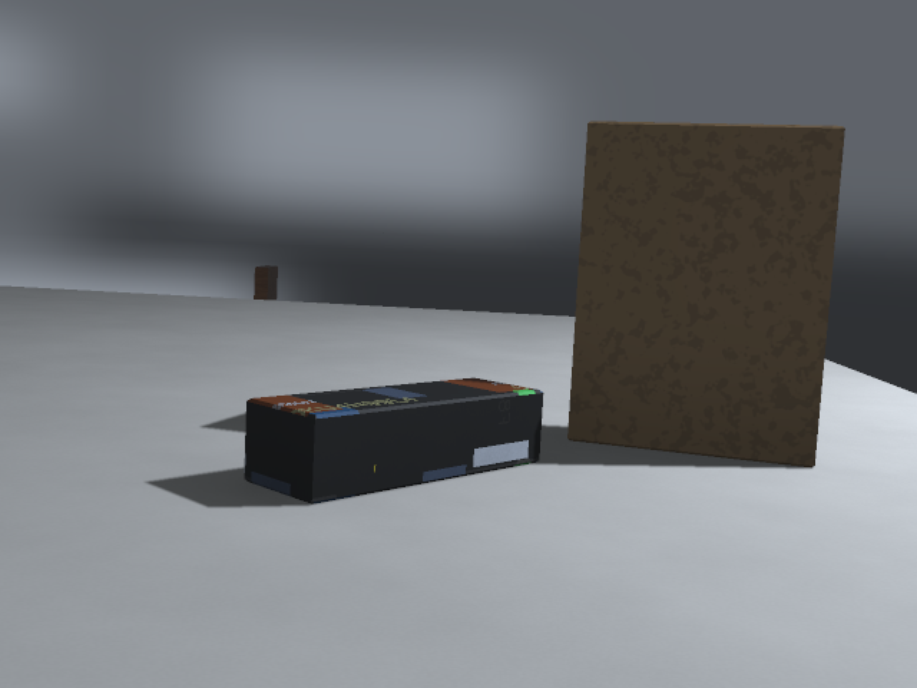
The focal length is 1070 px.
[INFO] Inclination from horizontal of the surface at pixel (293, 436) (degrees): 90 deg
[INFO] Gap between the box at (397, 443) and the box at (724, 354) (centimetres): 3 cm
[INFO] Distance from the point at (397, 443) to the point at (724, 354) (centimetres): 12 cm
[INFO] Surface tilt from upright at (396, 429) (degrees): 0 deg
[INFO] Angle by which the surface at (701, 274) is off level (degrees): 90 deg
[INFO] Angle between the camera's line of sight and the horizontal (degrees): 6 deg
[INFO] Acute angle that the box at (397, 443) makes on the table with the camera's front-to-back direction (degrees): 44 deg
